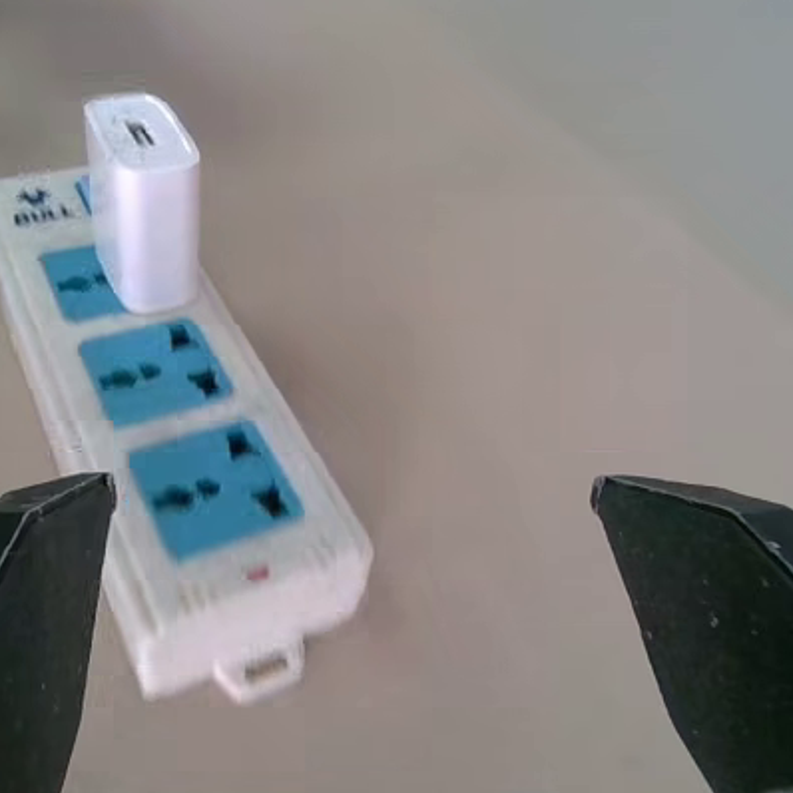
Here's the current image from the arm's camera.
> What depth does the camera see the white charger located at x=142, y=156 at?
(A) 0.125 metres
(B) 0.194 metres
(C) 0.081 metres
(B)
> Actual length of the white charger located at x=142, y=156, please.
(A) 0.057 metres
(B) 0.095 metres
(A)
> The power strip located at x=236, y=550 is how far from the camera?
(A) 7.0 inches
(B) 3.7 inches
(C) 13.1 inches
(A)
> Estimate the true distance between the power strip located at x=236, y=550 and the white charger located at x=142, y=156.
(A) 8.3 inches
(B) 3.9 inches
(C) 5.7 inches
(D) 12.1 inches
(B)
